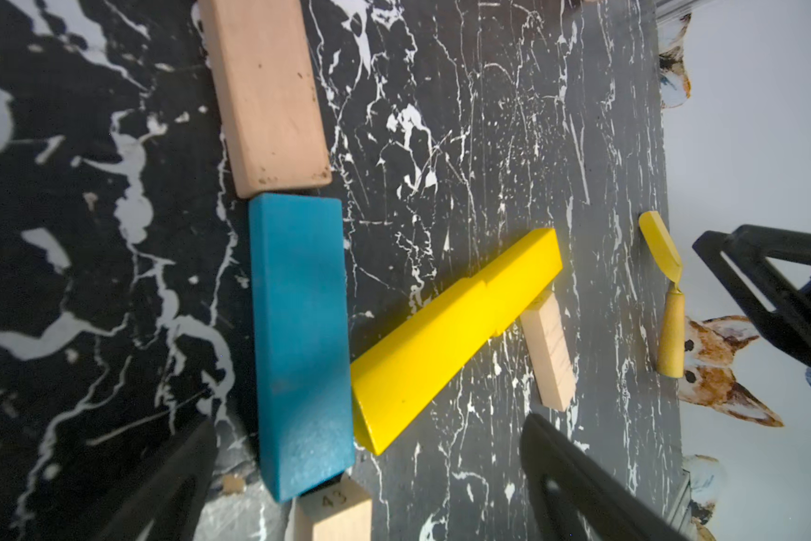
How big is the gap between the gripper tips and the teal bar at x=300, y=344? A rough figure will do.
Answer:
Right now, the teal bar at x=300, y=344 is 3cm from the gripper tips.
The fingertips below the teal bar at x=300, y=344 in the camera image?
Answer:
Yes.
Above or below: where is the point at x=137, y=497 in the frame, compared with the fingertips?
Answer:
The point at x=137, y=497 appears below the fingertips in the frame.
